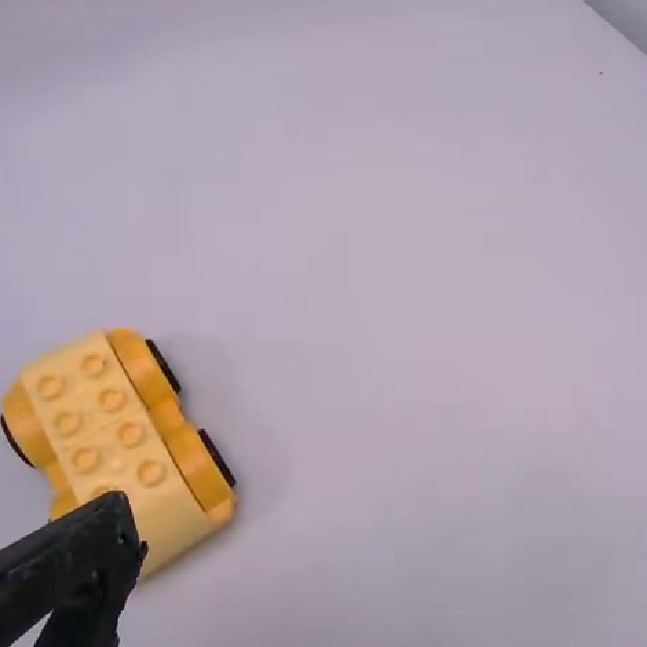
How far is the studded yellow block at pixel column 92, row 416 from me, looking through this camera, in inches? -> I'd say 7.5 in.
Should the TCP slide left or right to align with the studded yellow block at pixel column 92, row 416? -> The answer is left.
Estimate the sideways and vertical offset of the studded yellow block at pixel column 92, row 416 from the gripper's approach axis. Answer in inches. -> You'd move 4.3 in left and 1.6 in down.
